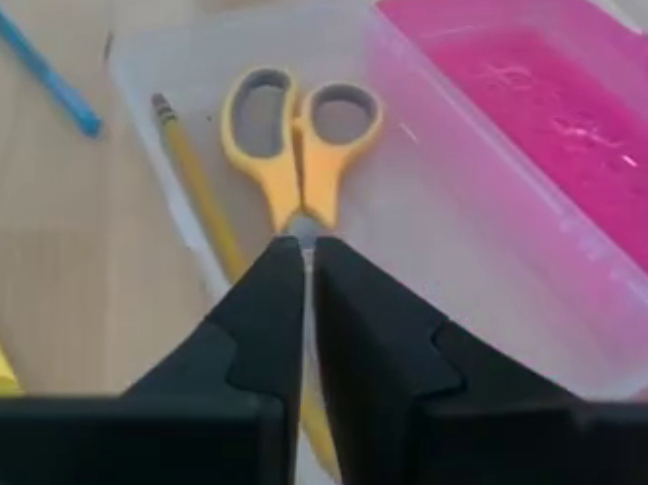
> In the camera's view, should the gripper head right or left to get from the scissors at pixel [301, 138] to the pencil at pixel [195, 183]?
left
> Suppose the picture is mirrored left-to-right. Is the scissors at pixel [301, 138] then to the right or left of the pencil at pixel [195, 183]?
left
